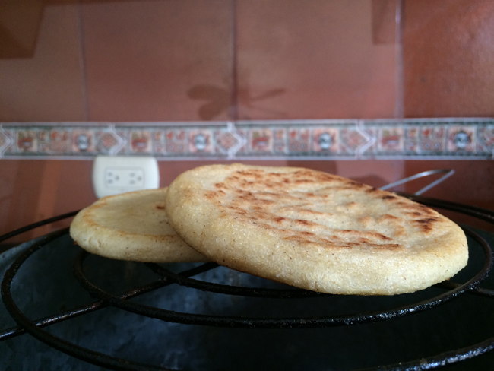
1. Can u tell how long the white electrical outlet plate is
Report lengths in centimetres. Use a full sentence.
The real-world length of the white electrical outlet plate comes to approximately 11.3 cm.
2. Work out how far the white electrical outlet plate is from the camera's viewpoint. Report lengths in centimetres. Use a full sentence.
The estimated depth of the white electrical outlet plate from the camera is 80.4 cm.
